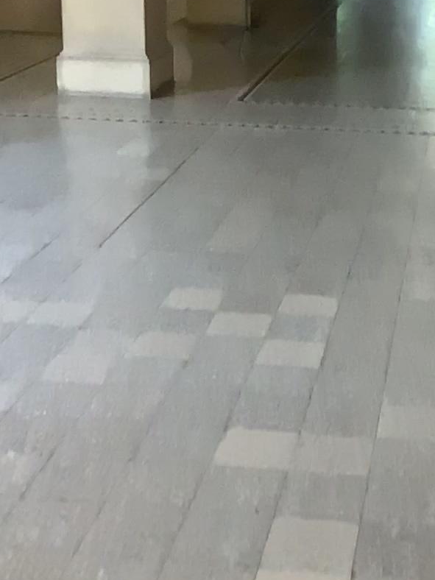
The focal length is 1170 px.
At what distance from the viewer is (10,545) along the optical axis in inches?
108

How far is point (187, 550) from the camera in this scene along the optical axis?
269 centimetres

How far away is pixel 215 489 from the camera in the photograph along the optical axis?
9.61ft

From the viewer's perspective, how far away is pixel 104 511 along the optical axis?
2.85m

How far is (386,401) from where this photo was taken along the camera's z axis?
336 centimetres

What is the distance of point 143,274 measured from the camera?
14.3 feet

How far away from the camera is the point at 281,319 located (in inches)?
156

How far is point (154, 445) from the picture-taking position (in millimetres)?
3137
